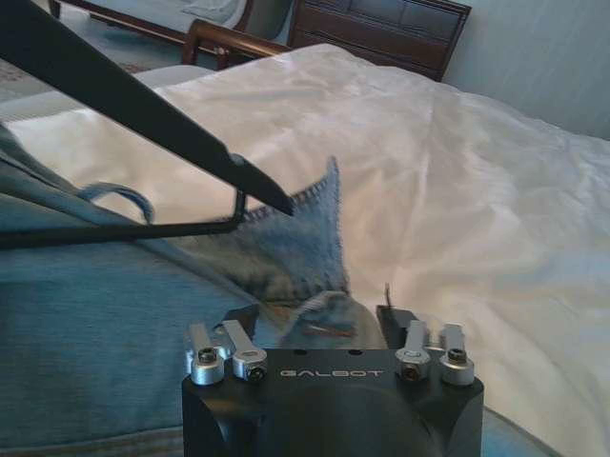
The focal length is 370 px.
- What depth does the camera see the point at (429, 59) at? (in metres) A rough figure will do.
- 2.5 m
- Find the depth of the point at (495, 31). (in metres) A rough figure will do.
- 2.7 m
- How much distance separates the camera from the point at (314, 20)? (in metres) A rough figure will do.
- 2.6 m
- Is the point at (545, 18) more distant from the camera than 1 m? Yes or no?
- yes
- please estimate depth for the point at (297, 39)
(in metres) A rough figure will do.
- 2.7 m
- Estimate depth: the point at (589, 92). (in metres) A rough figure will do.
- 2.7 m
- Give the depth of the point at (573, 56) relative to the camera. (in metres) A rough figure will do.
- 2.6 m
